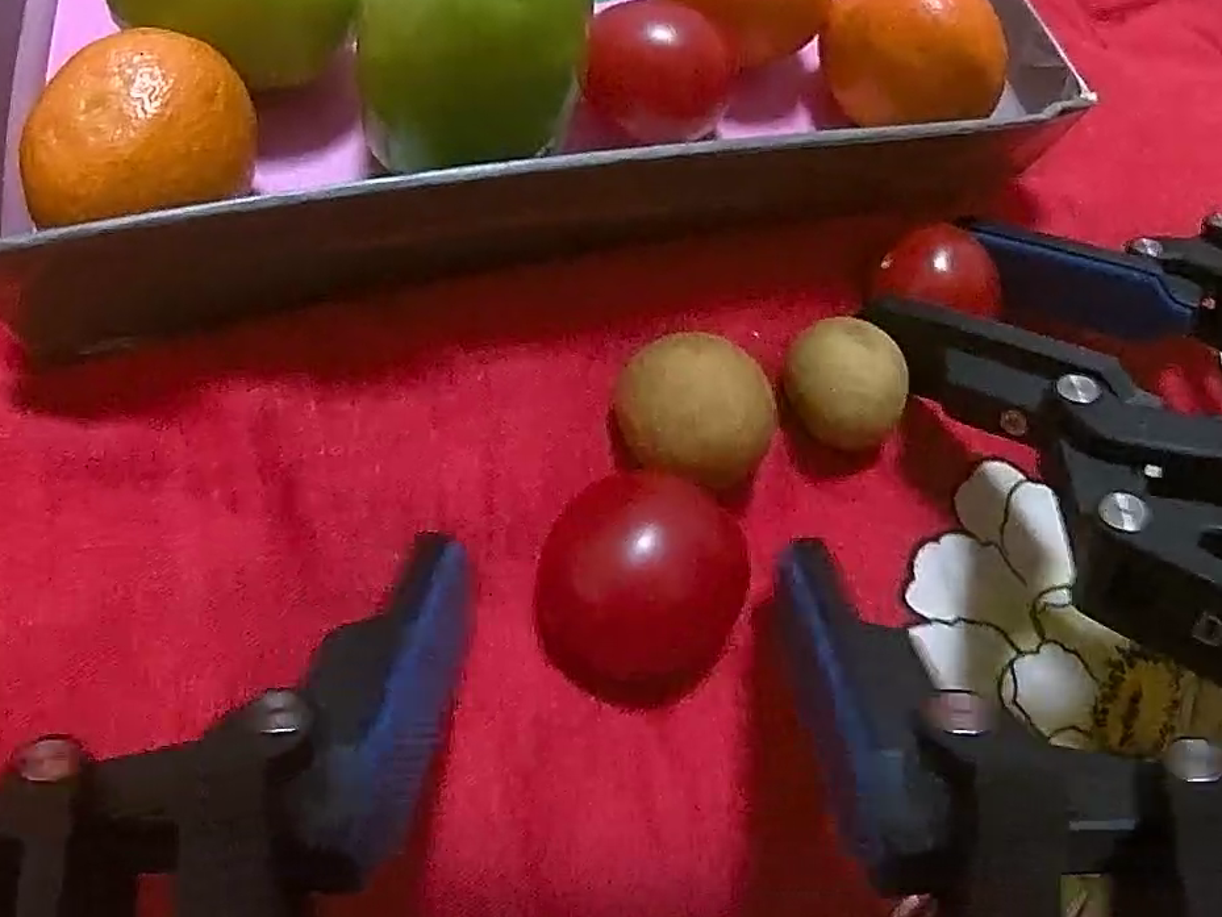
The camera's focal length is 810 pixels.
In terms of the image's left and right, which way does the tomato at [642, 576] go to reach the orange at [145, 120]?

left

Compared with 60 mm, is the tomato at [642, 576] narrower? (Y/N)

Y

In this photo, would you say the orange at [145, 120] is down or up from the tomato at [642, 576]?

up

